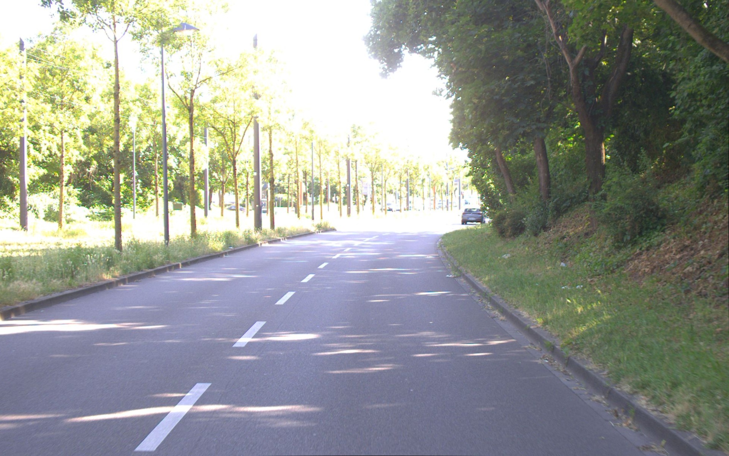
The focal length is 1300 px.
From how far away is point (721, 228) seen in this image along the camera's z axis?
1774cm

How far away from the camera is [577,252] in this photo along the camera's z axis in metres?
24.6

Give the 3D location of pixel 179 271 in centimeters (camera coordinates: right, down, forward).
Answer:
(-413, 107, 2932)

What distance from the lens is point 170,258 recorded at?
2966 centimetres

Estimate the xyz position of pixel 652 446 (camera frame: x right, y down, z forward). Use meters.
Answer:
(1.92, 1.46, 8.58)

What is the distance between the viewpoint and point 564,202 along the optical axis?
3411 cm

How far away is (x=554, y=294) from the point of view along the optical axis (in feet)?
60.0

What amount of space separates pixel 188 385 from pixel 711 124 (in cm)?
1410

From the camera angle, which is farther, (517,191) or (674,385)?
(517,191)

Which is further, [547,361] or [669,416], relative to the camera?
[547,361]

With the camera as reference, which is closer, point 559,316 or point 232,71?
point 559,316

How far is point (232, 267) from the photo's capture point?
3189 cm

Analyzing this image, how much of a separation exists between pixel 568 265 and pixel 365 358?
417 inches

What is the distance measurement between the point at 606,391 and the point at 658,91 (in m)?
17.0

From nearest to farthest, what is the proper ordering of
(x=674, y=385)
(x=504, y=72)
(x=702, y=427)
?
(x=702, y=427) → (x=674, y=385) → (x=504, y=72)

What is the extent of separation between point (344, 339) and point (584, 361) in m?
3.81

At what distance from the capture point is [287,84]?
50.3 m

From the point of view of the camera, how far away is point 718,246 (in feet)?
56.2

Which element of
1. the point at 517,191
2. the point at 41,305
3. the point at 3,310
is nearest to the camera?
the point at 3,310

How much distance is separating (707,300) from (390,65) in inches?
975

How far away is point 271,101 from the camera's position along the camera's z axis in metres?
49.2

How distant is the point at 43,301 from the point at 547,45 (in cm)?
1147

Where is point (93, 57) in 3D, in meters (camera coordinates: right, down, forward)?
(-12.09, -7.38, 58.55)
